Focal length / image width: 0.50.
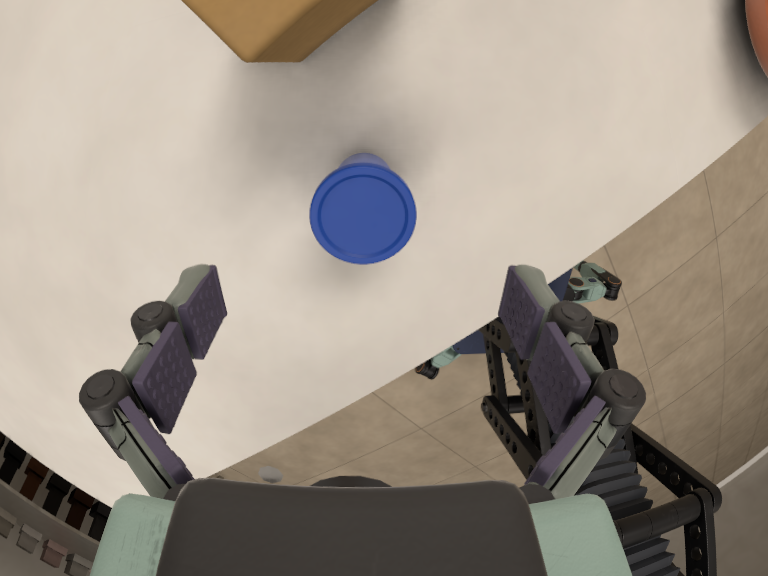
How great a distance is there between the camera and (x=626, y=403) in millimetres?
78

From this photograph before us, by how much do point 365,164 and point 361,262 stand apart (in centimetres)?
6.2

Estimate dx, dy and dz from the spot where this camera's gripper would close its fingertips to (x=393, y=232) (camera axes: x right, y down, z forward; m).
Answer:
(0.014, -0.034, 0.093)

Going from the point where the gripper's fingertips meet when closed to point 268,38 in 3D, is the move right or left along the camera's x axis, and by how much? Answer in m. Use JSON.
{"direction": "left", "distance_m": 0.038}

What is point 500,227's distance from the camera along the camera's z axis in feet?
1.046

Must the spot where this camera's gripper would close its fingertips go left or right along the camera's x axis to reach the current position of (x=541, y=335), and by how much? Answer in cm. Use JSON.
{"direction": "right", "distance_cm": 5.6}

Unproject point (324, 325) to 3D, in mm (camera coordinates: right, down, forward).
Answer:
(-58, 37, 369)

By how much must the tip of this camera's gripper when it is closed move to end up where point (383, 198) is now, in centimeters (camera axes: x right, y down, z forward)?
(0.8, -5.3, 8.1)

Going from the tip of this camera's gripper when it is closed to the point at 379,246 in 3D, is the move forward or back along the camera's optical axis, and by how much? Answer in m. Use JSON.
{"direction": "forward", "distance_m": 0.098}

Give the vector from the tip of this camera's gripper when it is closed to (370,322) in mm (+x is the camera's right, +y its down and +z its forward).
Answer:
(-5, 33, 230)

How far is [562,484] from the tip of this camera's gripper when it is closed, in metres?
0.095

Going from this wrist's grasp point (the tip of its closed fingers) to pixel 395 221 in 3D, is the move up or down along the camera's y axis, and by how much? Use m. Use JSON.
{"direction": "up", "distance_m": 0.040}

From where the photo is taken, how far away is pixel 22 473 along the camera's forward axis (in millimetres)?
2027

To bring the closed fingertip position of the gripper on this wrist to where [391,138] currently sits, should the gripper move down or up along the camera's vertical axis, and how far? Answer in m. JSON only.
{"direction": "up", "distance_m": 0.113}

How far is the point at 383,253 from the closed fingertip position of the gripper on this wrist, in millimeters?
102

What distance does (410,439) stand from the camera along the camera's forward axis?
5.911 feet

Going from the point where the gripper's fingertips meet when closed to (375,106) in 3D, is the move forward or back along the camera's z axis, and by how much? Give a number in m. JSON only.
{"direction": "forward", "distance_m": 0.121}

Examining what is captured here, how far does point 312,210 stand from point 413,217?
0.197 feet

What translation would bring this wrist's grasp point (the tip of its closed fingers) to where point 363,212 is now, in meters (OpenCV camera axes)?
(-0.004, -0.045, 0.085)

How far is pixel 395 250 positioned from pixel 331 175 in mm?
61
